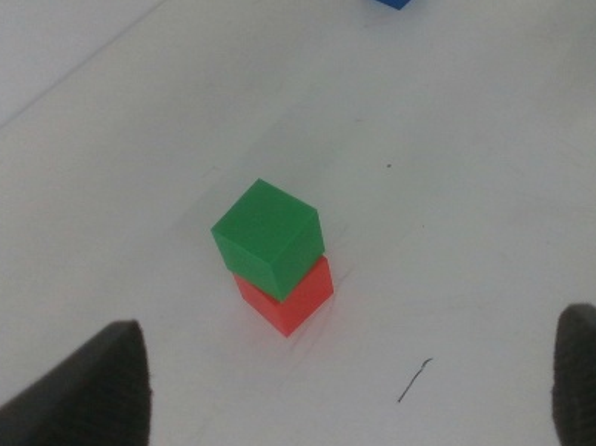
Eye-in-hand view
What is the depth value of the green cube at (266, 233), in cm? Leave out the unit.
42.1
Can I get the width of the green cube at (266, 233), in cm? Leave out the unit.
6.4
